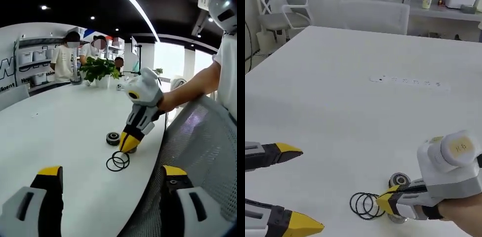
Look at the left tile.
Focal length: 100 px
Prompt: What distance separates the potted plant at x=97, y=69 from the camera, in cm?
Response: I'd say 82.1 cm.

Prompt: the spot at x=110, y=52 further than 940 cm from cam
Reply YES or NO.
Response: NO

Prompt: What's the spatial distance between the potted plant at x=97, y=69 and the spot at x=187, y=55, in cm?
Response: Estimated: 558.2 cm.

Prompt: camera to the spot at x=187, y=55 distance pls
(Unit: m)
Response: 3.769 m from the camera.

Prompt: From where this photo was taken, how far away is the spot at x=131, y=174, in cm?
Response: Roughly 20.9 cm from the viewpoint.

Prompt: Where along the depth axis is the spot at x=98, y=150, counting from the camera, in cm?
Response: Depth: 27.1 cm.

